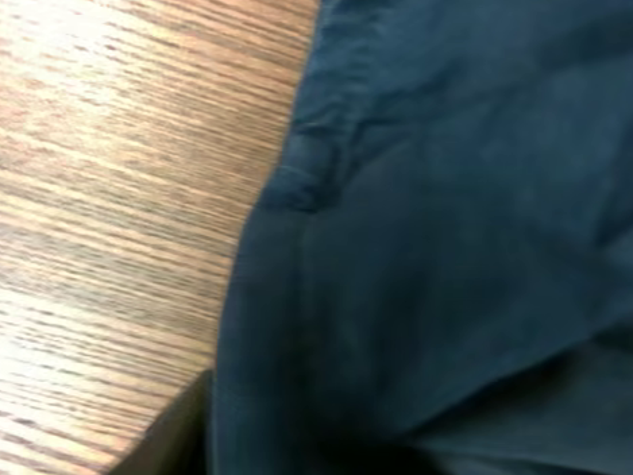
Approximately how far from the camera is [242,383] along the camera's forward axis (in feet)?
0.321

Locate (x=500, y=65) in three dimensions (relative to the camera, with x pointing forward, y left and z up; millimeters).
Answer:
(101, -41, 39)

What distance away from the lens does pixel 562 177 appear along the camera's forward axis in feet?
0.354

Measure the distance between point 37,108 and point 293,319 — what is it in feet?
0.243

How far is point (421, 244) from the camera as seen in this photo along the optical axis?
0.346 feet

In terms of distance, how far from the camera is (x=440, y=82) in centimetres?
10.0

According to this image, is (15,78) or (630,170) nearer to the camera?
(15,78)

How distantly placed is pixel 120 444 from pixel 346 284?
0.227ft

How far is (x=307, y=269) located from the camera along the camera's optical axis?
10.1 centimetres

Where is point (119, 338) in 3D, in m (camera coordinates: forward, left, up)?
(0.101, 0.047, -0.024)

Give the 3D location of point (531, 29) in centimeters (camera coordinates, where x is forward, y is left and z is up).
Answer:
(10.1, -4.8, 4.7)

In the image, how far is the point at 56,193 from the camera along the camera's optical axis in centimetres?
9.5

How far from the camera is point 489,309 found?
0.362 feet

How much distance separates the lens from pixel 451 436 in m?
0.113

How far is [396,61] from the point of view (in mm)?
97

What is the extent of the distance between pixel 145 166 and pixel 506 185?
8.4cm

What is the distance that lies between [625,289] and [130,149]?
126 millimetres

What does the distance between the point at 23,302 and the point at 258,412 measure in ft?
0.198

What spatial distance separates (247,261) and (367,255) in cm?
2.8
